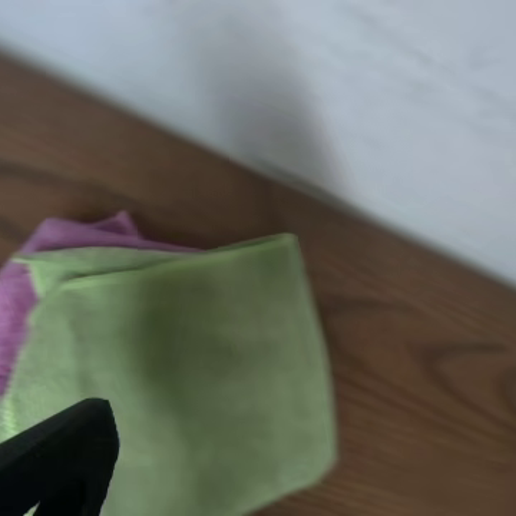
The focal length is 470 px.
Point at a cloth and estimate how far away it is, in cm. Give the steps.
Location: (172, 334)
Edges: (5, 392), (326, 370)
Apparent size = √((326 - 5)² + (392 - 370)²) = 322 px
Actual size ≈ 15.0 cm
Depth = focal length × actual size / apparent size = 470 × 15.0 / 322 = 21.9 cm
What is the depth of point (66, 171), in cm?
32.8
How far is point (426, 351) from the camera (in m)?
0.42
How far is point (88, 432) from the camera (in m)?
0.09
